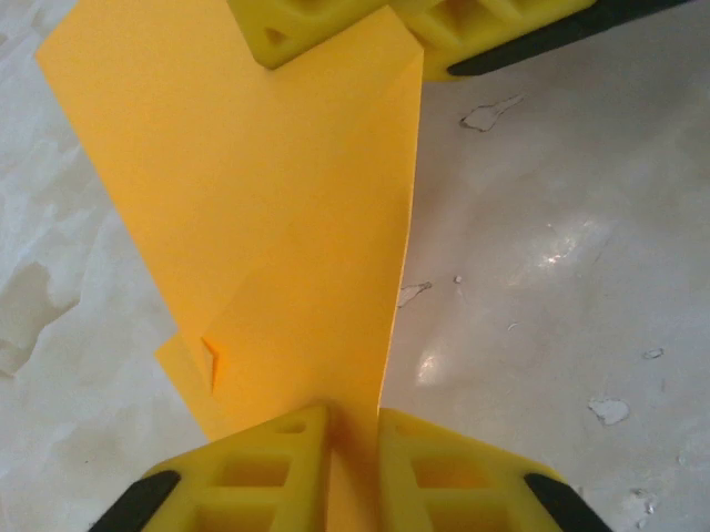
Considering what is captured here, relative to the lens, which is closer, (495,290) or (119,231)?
(495,290)

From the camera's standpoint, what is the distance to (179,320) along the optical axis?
0.115 m

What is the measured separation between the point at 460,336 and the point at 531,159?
4.9 centimetres

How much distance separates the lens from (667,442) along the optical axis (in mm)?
96

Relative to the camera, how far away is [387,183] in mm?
92

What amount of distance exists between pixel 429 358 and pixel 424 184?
0.151ft

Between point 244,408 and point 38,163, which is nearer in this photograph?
point 244,408

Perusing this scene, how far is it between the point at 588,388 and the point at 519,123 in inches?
2.68

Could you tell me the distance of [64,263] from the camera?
0.144 meters

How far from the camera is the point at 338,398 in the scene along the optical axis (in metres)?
0.101

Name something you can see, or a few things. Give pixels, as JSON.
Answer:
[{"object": "paper", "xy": [279, 200]}]

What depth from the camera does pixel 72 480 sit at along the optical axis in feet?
0.434

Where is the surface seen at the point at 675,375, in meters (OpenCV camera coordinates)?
(0.074, 0.024, 0.097)

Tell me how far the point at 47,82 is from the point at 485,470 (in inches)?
7.36

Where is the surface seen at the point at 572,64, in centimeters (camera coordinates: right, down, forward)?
(5.8, -5.3, 11.2)

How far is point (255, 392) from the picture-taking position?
0.110 meters

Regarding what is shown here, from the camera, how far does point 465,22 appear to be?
0.064 meters

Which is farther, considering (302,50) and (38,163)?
(38,163)
